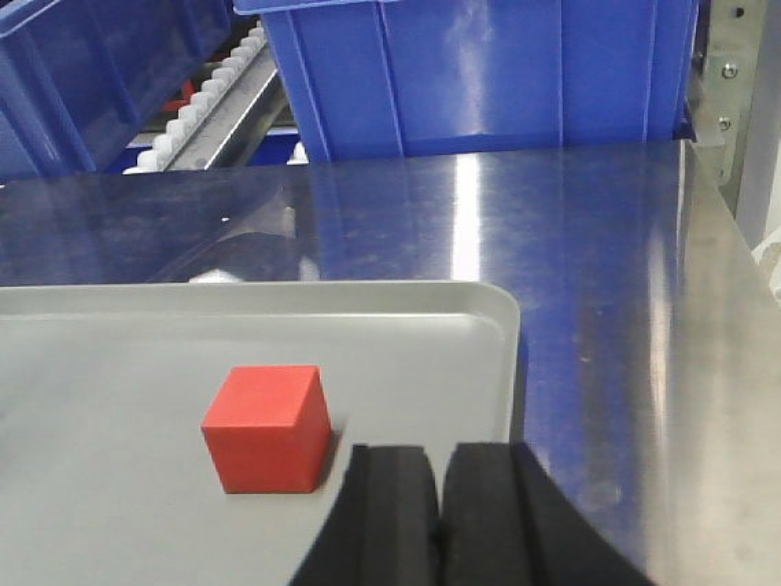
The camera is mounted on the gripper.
Q1. Lateral shift needed to align the end effector with the tray @ (129, 556) (m)?
A1. 0.111 m to the left

Q2. Lateral shift needed to align the end effector with the red block @ (266, 431) (m)?
A2. 0.061 m to the left

Q3. In the direction the gripper is pointing, how far off is the tray @ (129, 556) (m)?
A3. Roughly 0.096 m

Q4. Figure out if the end effector must move up or down in its own image frame to point at the tray @ (129, 556).
A4. Down

Q5. Forward distance along the approach axis, fingertips to the red block @ (266, 431) (m)?
A5. Roughly 0.112 m

